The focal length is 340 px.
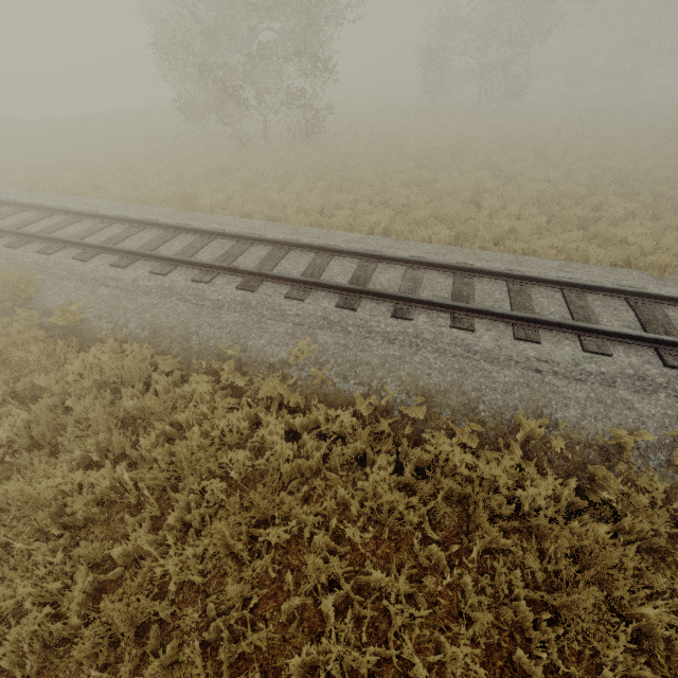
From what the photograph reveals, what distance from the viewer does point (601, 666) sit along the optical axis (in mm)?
3299

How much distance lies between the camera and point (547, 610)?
3.62m

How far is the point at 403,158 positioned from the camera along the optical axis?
16000 millimetres

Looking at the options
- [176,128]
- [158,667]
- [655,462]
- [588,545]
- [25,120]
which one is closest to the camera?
[158,667]

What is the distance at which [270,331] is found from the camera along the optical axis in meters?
6.26

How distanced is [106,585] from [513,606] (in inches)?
175

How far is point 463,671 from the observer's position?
3.20 meters

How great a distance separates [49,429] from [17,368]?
5.11 feet

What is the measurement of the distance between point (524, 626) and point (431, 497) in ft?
4.74

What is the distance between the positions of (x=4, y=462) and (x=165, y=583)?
3.20 m

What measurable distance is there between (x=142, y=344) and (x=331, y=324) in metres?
3.49

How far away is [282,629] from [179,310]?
17.9 ft

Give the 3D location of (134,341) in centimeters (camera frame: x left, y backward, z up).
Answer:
(380, -628, -5)

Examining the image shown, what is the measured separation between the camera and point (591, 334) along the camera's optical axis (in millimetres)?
5891

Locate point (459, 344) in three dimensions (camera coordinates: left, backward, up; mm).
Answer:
(-2080, -5863, -101)

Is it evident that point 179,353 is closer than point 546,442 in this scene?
No

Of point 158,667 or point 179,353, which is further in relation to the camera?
point 179,353

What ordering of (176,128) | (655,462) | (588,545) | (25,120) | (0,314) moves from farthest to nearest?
(25,120) > (176,128) > (0,314) > (655,462) > (588,545)

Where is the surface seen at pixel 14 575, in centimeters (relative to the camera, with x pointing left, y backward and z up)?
(326, -341, -238)

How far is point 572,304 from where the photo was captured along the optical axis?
6.61 m

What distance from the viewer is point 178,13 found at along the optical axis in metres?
15.3

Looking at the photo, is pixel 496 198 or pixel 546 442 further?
pixel 496 198

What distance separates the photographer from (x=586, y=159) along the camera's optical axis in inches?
653
